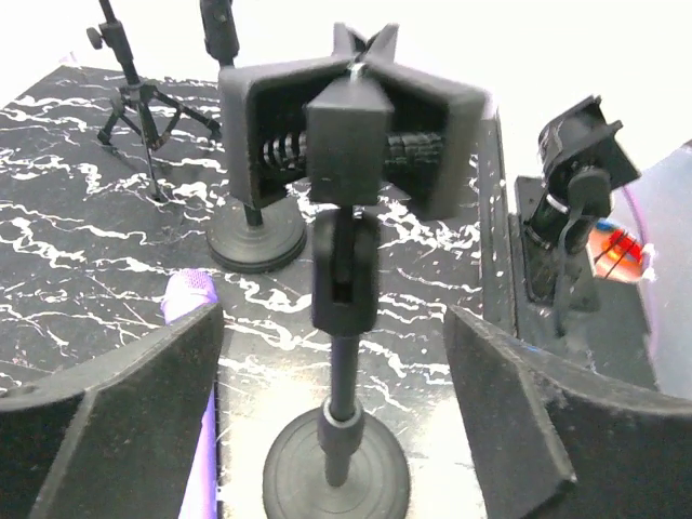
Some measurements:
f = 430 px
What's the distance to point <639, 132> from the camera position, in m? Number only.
0.357

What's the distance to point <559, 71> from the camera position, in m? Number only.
0.622

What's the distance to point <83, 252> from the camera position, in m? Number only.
0.453

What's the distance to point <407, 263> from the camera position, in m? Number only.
0.455

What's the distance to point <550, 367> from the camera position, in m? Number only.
0.090

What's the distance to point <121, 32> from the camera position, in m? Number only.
0.440

